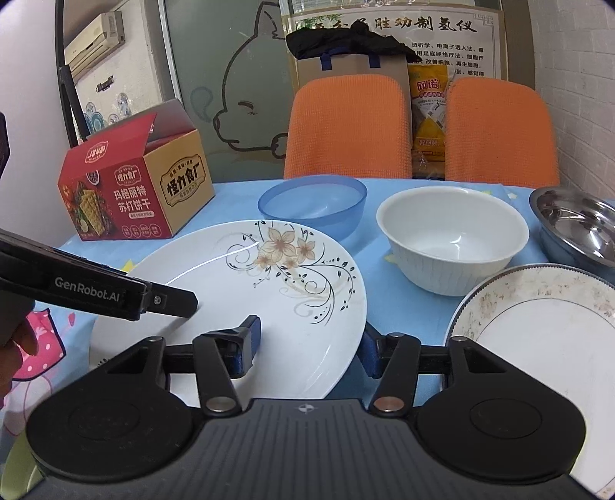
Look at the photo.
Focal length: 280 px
deeper object, the point at x=391, y=159 vs the point at x=147, y=331 = point at x=391, y=159
sensor-to-white bowl at x=453, y=242 distance (mm) = 226
the blue bowl at x=313, y=207 vs the speckled plate at x=538, y=339 depth delta (mm) = 179
proximity winner the worktop at x=238, y=192 vs the open red biscuit box at x=130, y=192 = open red biscuit box
the large floral plate at x=246, y=292 depth value (mm) = 184
the point at x=76, y=190 distance from lens (mm) = 316
